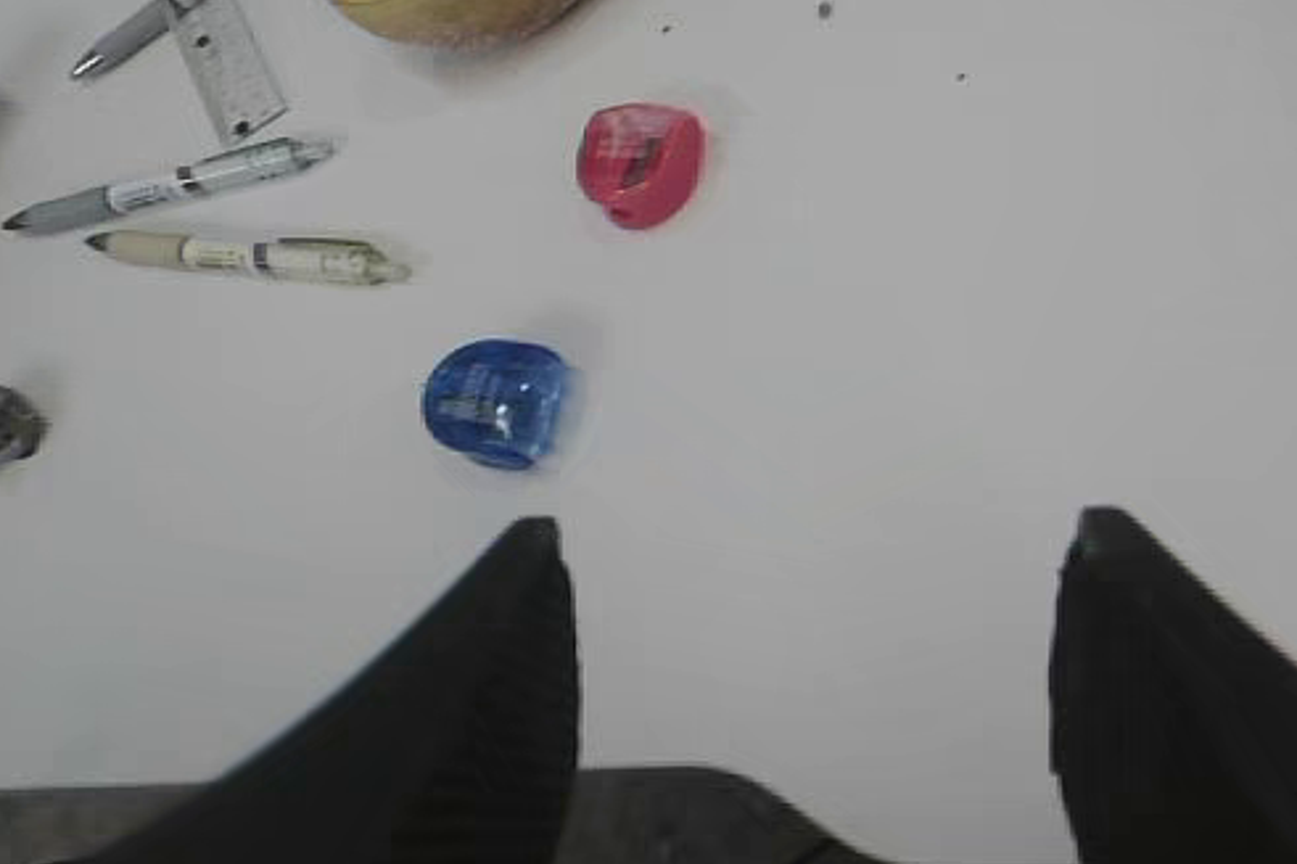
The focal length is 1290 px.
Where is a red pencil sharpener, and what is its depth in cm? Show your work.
Location: (640, 154)
Edges: (626, 228), (651, 104)
Apparent size = √((651 - 626)² + (228 - 104)²) = 126 px
Real size ≈ 4.1 cm
Depth = focal length · real size / apparent size = 1290 · 4.1 / 126 = 42.0 cm
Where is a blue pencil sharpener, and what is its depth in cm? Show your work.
Location: (492, 395)
Edges: (425, 384), (556, 416)
Apparent size = √((556 - 425)² + (416 - 384)²) = 135 px
Real size ≈ 4.2 cm
Depth = focal length · real size / apparent size = 1290 · 4.2 / 135 = 40.1 cm
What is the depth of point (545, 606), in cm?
10.5
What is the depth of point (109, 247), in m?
0.482
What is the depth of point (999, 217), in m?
0.374
